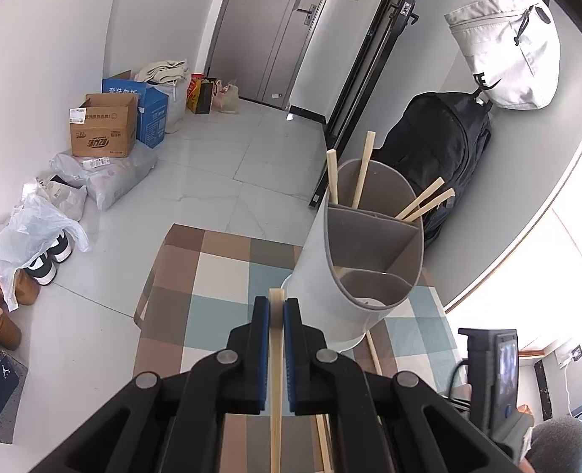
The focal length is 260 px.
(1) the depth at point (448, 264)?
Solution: 49.5 cm
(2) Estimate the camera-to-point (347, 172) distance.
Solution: 22.8 cm
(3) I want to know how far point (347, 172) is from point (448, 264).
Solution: 41.4 cm
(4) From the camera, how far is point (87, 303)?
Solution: 55.3 cm
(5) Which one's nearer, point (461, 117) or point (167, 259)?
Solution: point (167, 259)
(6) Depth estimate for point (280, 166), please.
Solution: 144.5 cm
